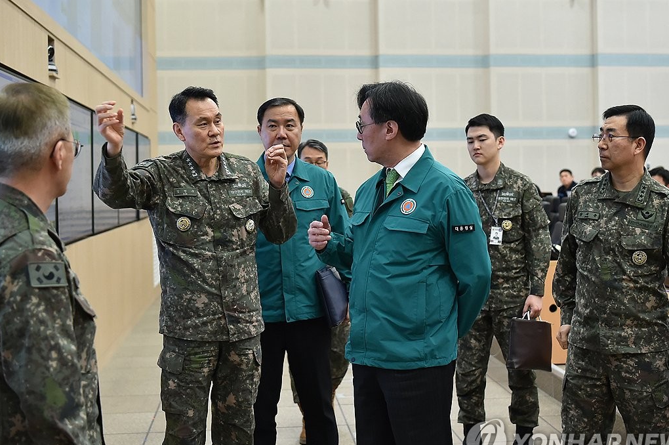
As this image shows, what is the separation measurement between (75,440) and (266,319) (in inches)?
64.8

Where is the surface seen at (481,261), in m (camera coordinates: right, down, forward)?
(0.48, 0.13, 2.28)

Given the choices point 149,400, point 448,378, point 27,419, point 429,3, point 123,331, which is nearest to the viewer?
point 27,419

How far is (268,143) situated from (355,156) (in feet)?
30.3

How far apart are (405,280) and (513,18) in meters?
11.4

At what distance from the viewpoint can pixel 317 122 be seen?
1229 centimetres

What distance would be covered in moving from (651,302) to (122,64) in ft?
21.7

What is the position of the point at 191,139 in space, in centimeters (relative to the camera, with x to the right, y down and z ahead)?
(-56, -33, 268)

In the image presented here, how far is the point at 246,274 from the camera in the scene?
266 cm

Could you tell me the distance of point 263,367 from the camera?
3.10m

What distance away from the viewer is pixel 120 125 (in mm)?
2226

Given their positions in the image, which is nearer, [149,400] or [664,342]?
[664,342]

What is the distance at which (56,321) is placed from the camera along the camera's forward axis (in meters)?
1.43

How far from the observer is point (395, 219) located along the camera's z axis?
231cm

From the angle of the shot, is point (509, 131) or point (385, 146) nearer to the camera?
point (385, 146)

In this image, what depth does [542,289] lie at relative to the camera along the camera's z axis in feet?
11.5

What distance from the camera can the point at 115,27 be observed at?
24.2 ft

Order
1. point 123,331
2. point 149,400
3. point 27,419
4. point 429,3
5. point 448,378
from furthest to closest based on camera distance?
point 429,3 > point 123,331 > point 149,400 > point 448,378 > point 27,419

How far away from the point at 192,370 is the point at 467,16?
11.3m

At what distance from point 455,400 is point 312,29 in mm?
8528

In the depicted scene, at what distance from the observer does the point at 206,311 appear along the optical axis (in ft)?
8.39

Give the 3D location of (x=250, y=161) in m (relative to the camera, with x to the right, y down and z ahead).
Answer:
(-0.36, -0.26, 2.90)
